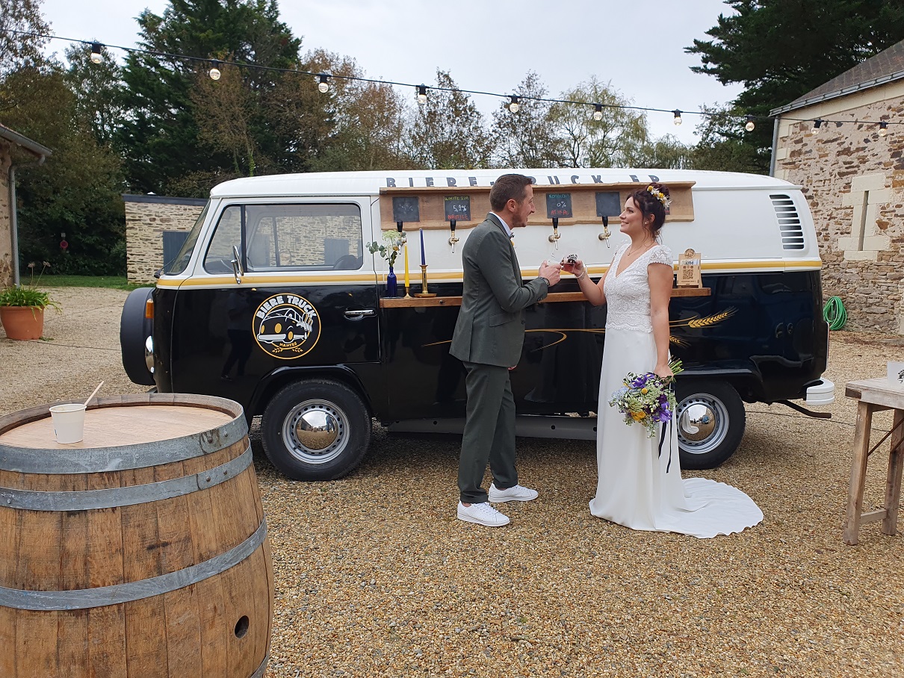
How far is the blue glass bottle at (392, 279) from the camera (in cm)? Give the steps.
Edge pixels: (392, 266), (390, 297)
Real size: about 21.9 cm
Size in the image = sqrt((392 - 390)^2 + (297 - 266)^2) = 31 px
Focal length: about 640 px
Depth = focal length * real size / size in the image = 640 * 21.9 / 31 = 452.1 cm
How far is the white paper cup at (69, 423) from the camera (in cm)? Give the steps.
Edge pixels: (67, 403), (67, 443)
Real size: about 11.0 cm
Size in the image = 443 - 403 = 40 px
Depth = focal length * real size / size in the image = 640 * 11.0 / 40 = 176.0 cm
